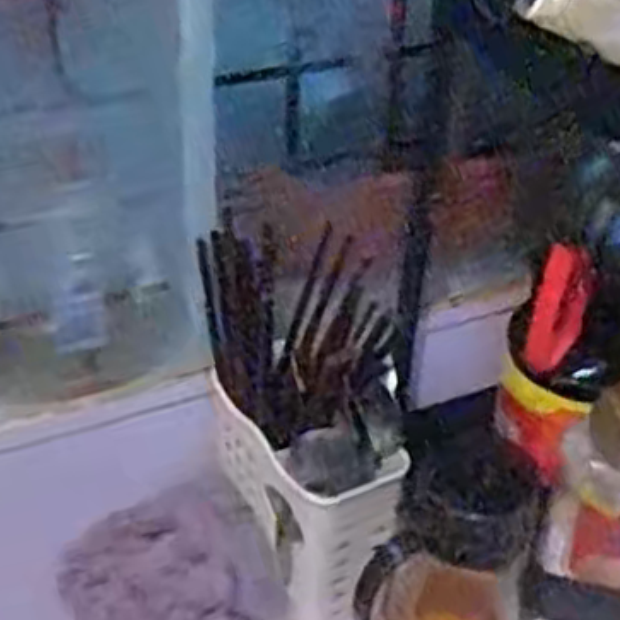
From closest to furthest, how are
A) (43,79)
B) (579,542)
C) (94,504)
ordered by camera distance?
(43,79) < (579,542) < (94,504)

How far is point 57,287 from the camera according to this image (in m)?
0.738

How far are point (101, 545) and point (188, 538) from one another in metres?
0.075

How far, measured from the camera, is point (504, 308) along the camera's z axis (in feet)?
2.825

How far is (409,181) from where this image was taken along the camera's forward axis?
2.565 ft

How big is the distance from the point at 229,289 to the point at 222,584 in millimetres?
193

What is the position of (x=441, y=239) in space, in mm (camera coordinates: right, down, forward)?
(91, -48, 811)

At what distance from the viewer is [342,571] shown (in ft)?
2.381

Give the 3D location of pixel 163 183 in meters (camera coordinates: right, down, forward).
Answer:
(-0.090, -0.078, 0.736)

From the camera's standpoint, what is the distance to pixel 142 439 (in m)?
0.813

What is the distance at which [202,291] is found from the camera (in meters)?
0.773

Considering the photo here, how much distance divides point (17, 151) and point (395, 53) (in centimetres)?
23.5

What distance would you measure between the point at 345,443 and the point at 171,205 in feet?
0.603

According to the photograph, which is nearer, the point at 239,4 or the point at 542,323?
the point at 239,4

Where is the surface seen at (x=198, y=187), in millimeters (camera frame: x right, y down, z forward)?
(-69, -76, 743)

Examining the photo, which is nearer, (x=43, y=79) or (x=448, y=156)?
(x=43, y=79)

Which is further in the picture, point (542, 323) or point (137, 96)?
point (542, 323)

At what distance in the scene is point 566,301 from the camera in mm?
790

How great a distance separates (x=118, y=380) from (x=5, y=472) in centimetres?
9.5

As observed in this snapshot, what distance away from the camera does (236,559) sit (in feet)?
2.539

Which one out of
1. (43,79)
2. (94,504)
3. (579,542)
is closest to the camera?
(43,79)

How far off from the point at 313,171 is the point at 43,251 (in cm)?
17.5

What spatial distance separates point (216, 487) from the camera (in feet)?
2.645
